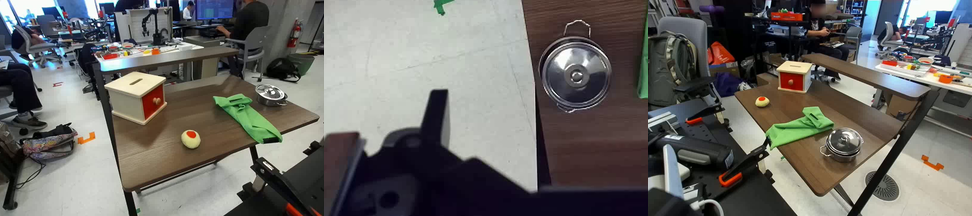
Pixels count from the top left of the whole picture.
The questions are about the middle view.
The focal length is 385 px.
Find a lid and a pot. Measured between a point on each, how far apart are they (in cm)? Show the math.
Lid: at (577, 75), depth ≈ 57.1 cm
Pot: at (547, 51), depth ≈ 58.4 cm
Gap in the image plane ≈ 5.6 cm
Depth gap = 58.4 - 57.1 = 1.3 cm
Straight-line distance = √(gap in the image plane² + depth gap²) = √(5.6² + 1.3²) = 5.7 cm
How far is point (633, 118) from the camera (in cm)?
60.5
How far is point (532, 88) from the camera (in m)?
1.430
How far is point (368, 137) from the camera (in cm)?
164.0
